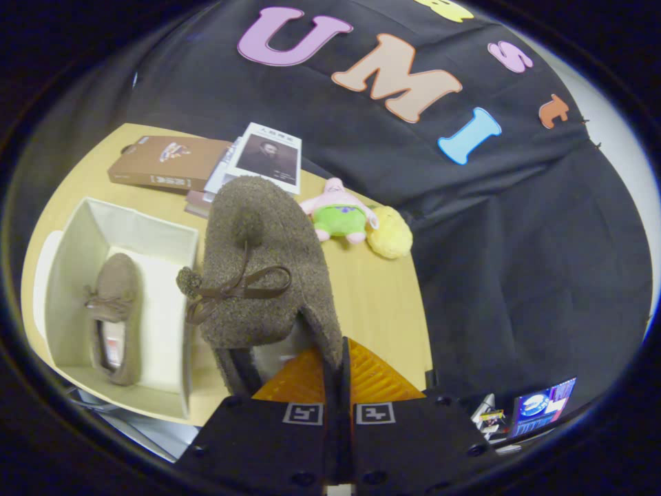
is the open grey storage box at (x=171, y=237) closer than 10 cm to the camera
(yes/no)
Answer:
No.
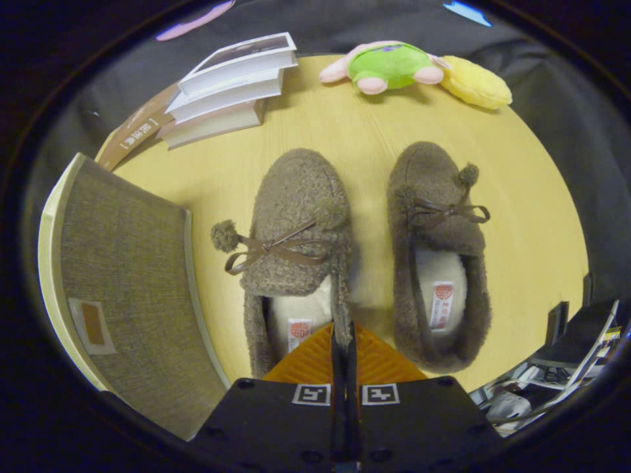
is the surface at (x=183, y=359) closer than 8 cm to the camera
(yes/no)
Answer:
No.
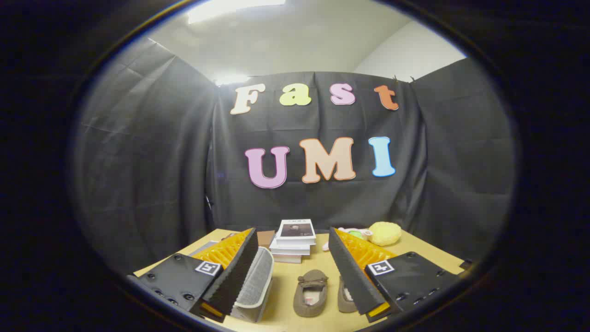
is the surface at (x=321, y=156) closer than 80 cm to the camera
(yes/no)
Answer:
No.
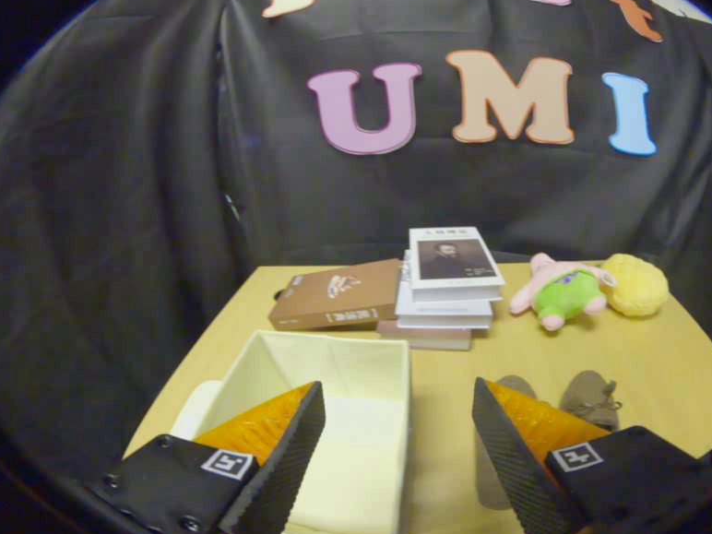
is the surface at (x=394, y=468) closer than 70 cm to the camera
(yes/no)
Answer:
Yes.
